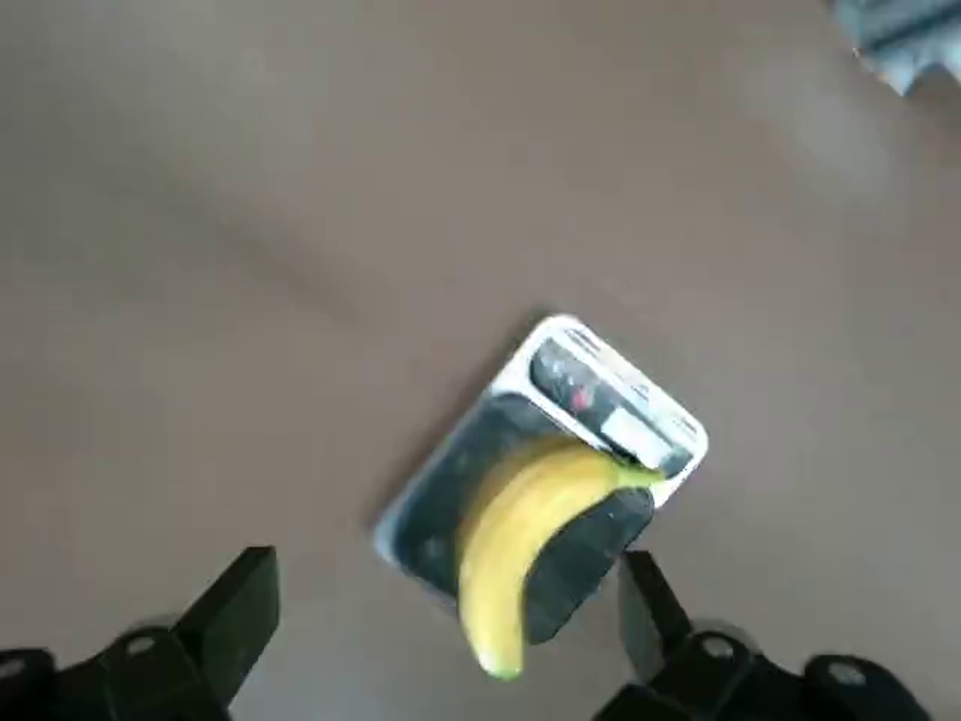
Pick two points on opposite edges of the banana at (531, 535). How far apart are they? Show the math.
Physical span ≈ 13.7 cm
Edges: (463, 628), (595, 449)
Span in pixels = √((595 − 463)² + (628 − 449)²) = 222 px
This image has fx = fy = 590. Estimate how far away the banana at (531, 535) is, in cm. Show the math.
Depth = focal length × physical span ÷ span in pixels = 590 × 13.7 ÷ 222 = 36.4 cm
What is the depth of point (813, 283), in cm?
39.8
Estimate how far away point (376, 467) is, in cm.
40.0
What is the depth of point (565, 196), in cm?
37.3
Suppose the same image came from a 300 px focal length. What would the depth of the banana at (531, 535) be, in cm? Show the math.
Depth = focal length × physical span ÷ span in pixels = 300 × 13.7 ÷ 222 = 18.5 cm
